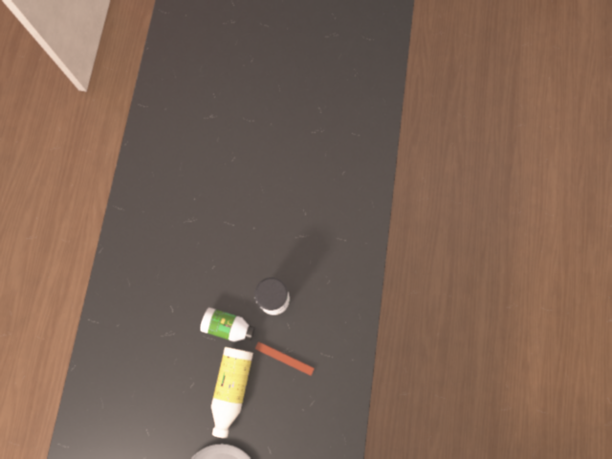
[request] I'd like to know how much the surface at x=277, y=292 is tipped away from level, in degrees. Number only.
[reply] 0
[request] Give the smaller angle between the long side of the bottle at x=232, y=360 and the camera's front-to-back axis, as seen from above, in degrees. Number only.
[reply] 10
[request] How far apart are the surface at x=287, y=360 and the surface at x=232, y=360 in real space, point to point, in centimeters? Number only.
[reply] 12.0
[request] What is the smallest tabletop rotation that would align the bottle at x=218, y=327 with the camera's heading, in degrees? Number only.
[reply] 75
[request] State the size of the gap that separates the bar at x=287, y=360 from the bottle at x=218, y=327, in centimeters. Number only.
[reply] 1.6
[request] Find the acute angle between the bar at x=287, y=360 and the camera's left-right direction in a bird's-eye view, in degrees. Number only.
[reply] 25
